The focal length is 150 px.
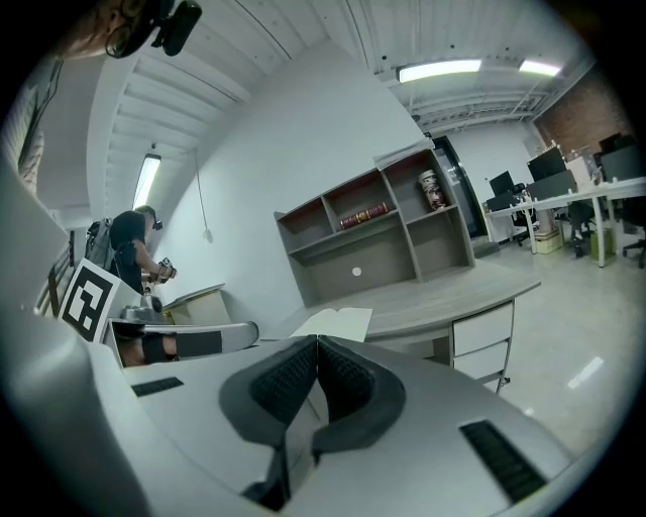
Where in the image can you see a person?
(132, 247)

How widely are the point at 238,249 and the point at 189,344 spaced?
1087mm

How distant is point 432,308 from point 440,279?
0.688 ft

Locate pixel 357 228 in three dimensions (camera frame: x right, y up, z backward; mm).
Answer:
(164, 145, -678)

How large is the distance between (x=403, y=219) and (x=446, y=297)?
1.156 ft

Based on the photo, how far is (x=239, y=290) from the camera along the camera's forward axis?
3.561ft

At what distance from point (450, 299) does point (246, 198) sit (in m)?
1.214

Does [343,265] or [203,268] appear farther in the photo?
[203,268]

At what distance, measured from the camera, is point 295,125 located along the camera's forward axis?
2.595ft

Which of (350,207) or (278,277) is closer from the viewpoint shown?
(350,207)

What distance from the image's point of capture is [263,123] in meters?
0.880

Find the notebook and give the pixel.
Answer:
(338, 324)

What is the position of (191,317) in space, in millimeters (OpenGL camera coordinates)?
(-868, -379, -799)

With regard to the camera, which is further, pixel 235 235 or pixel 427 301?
pixel 235 235

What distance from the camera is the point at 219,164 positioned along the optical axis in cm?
107.3

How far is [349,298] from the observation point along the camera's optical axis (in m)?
0.651

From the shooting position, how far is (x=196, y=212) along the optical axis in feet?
4.026

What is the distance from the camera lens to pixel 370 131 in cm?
63.2

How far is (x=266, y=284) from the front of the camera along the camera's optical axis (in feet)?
3.213
